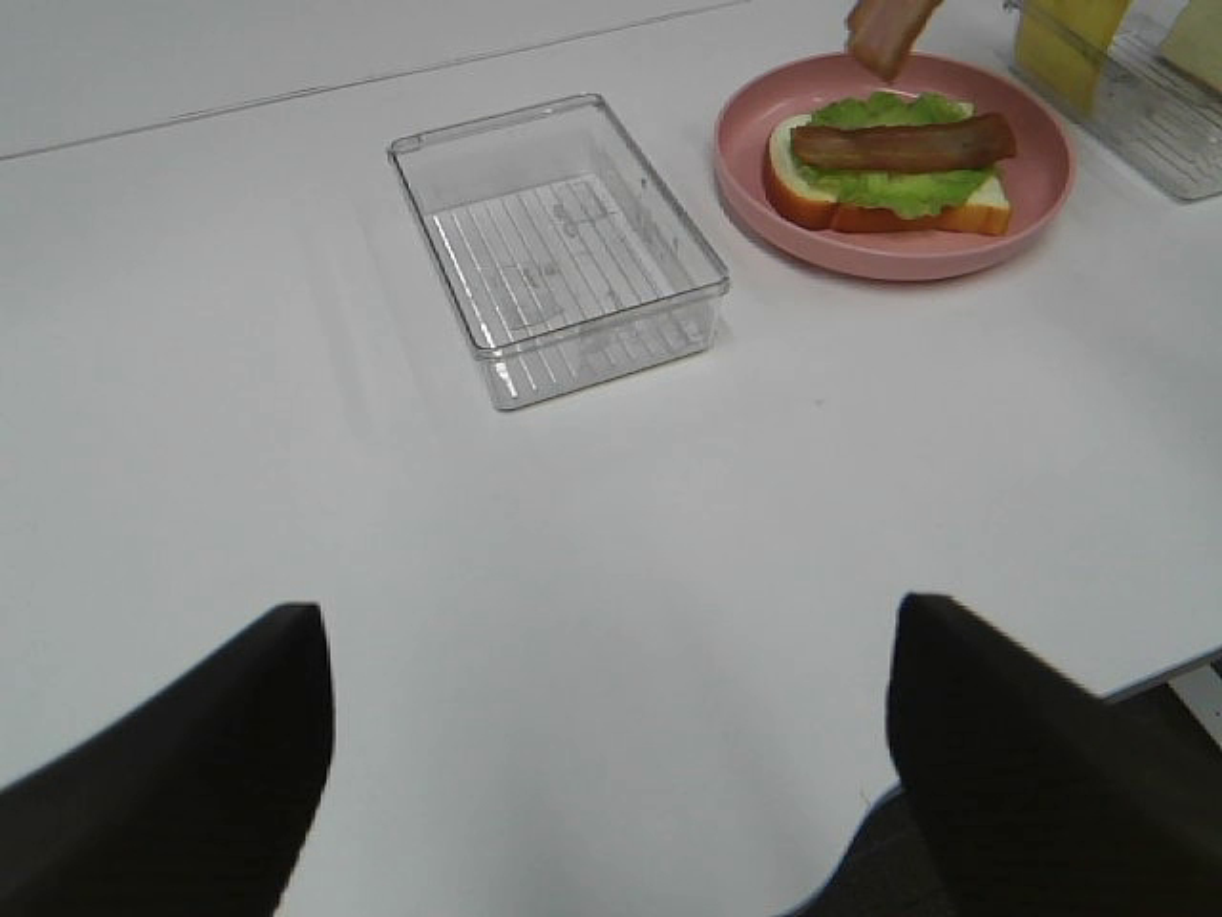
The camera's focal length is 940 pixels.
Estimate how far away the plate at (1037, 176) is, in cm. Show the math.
True size ≈ 20.3 cm
Edge pixels: (715, 167), (1074, 167)
Apparent size = 1074 - 715 = 359 px
Depth = focal length × true size / apparent size = 940 × 20.3 / 359 = 53.2 cm
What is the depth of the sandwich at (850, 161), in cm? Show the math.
True size ≈ 13.2 cm
Edge pixels: (766, 160), (997, 163)
Apparent size = √((997 - 766)² + (163 - 160)²) = 231 px
Depth = focal length × true size / apparent size = 940 × 13.2 / 231 = 53.7 cm
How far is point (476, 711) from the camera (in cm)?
37.3
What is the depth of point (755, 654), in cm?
38.5
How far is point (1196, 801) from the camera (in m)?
0.073
